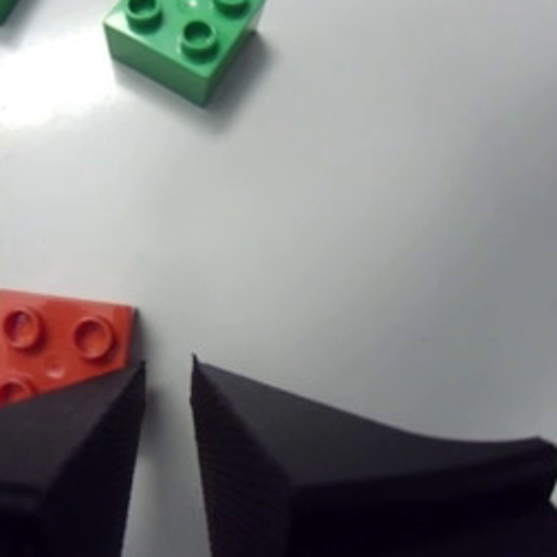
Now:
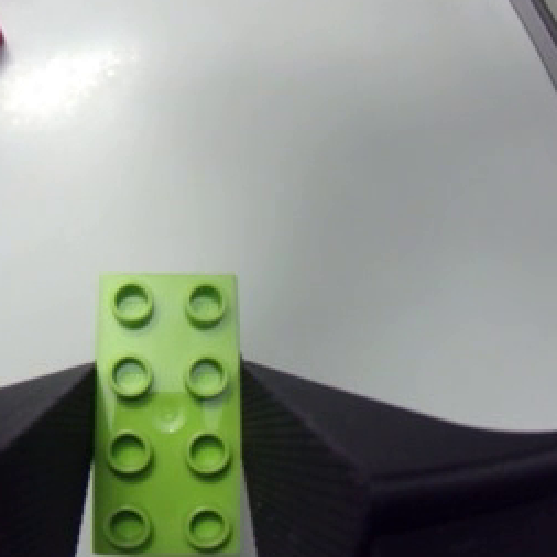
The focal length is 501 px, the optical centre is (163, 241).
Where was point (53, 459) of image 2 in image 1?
on the gripper
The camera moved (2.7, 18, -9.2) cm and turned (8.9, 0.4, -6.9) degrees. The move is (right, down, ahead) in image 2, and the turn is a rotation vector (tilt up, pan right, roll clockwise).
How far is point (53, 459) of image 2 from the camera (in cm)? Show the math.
Same point in image 1: it moves with the camera, so can't triangulate
Depth by eye ≈ 7.2 cm
